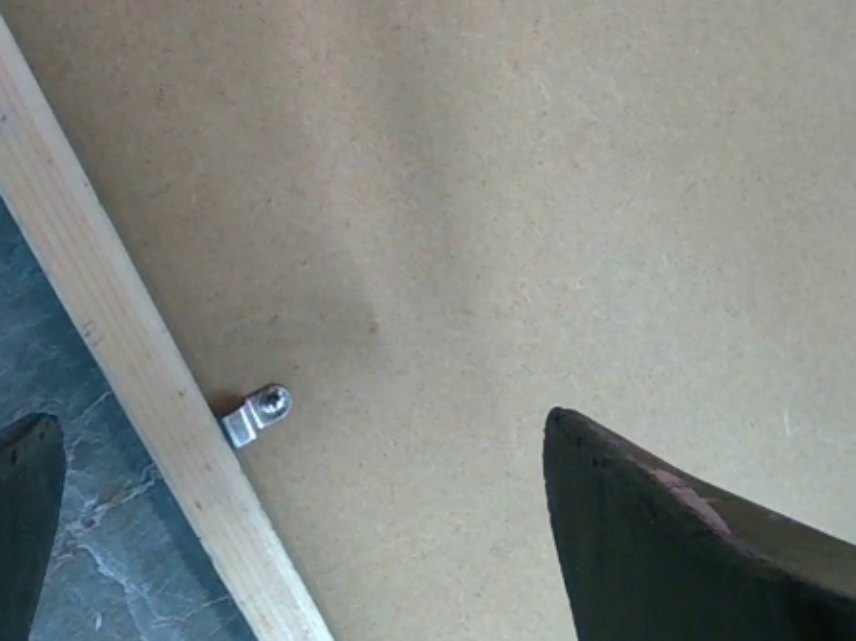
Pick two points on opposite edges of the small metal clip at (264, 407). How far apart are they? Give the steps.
Actual span ≈ 1.7 cm
Opposite edges: (225, 437), (288, 389)
Span in the image = √((288 − 225)² + (437 − 389)²) = 79 px
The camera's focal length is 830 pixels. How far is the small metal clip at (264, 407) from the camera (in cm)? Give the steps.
Depth = focal length × actual span ÷ span in the image = 830 × 1.7 ÷ 79 = 17.9 cm
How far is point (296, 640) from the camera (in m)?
0.195
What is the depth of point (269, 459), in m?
0.187
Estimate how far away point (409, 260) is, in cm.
19.0
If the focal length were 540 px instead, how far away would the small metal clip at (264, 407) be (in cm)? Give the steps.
Depth = focal length × actual span ÷ span in the image = 540 × 1.7 ÷ 79 = 11.6 cm
